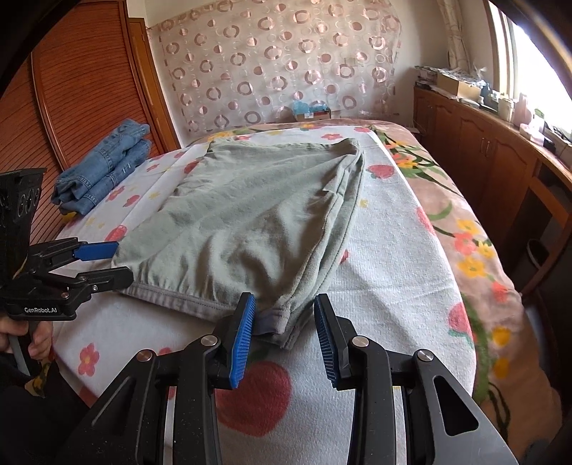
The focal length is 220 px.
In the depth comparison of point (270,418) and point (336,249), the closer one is point (270,418).
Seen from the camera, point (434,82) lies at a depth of 111.0 centimetres.
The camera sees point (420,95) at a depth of 133.1 centimetres.
